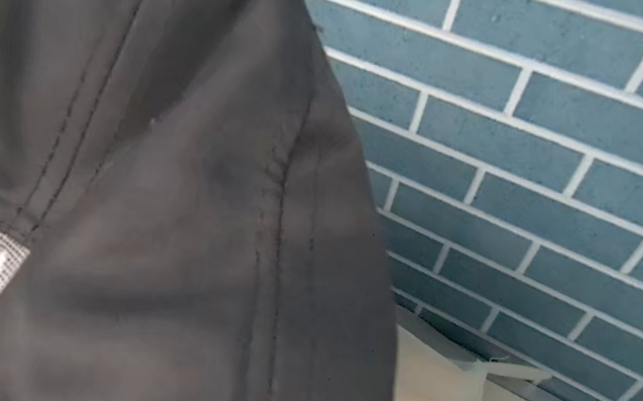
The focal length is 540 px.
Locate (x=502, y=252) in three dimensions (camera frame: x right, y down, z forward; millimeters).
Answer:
(156, 46, 508)

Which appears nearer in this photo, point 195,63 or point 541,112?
point 195,63

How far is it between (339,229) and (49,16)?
0.244ft

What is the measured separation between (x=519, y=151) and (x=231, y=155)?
393mm

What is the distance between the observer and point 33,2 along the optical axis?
0.358 feet

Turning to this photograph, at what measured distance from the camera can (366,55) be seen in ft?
1.551

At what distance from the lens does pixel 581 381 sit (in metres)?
0.537

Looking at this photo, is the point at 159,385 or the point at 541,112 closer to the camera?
the point at 159,385

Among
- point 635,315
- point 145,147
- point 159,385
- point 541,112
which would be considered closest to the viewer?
point 159,385

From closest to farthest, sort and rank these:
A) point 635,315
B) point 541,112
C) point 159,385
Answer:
point 159,385, point 541,112, point 635,315

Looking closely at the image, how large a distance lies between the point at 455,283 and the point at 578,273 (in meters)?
0.105

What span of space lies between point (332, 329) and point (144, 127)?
0.183 feet

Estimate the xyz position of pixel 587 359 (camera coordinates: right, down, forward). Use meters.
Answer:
(0.235, 0.137, 0.523)

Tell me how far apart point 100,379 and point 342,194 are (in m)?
0.056

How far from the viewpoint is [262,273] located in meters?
0.091

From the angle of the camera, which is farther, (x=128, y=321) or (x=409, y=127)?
(x=409, y=127)

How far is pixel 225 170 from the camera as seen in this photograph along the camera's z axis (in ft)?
0.329

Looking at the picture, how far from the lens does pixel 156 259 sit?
0.287 feet

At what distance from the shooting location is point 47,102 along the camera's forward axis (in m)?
0.114

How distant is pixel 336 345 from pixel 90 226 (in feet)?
0.157

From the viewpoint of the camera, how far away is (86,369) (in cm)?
7.8

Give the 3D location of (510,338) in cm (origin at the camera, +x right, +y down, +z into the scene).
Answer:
(17.8, 12.8, 55.0)

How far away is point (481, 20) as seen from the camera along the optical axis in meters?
0.424
